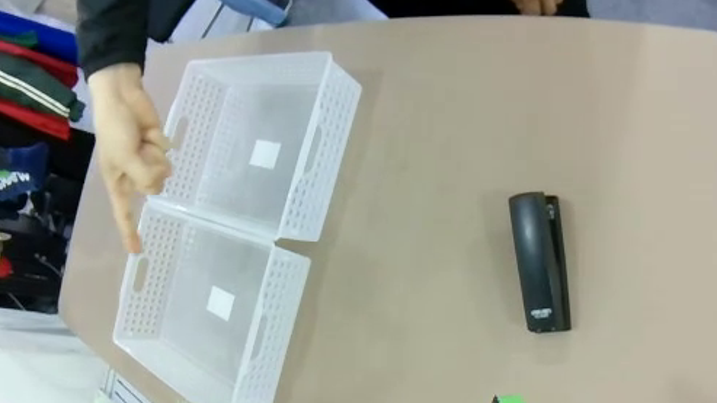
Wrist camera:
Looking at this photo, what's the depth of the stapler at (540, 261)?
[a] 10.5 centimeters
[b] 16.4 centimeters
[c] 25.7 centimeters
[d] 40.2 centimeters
[d] 40.2 centimeters
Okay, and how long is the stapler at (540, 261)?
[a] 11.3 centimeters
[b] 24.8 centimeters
[a] 11.3 centimeters
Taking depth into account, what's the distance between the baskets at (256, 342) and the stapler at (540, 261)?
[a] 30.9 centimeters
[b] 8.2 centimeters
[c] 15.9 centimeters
[a] 30.9 centimeters
